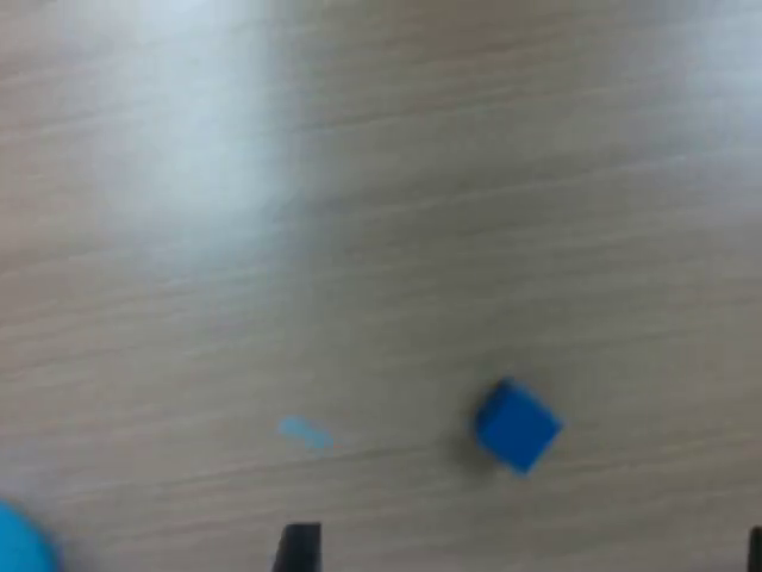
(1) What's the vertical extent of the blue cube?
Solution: 23 mm
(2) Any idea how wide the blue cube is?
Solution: 32 mm
